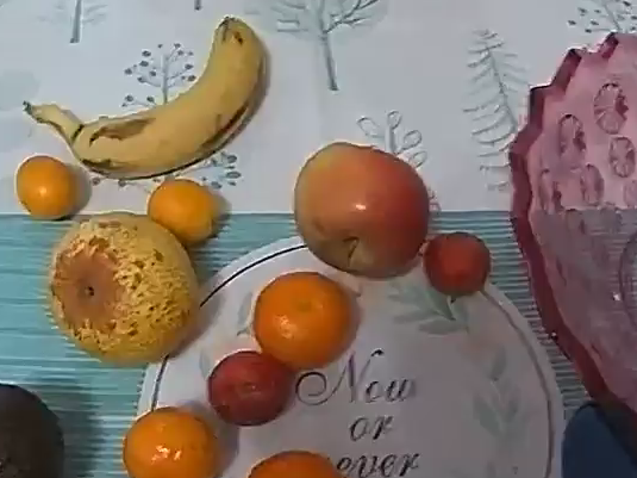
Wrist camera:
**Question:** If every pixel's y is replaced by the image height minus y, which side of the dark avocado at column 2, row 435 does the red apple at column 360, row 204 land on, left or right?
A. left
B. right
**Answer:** B

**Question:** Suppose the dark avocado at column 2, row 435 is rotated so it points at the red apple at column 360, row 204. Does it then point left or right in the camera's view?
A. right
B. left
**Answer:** A

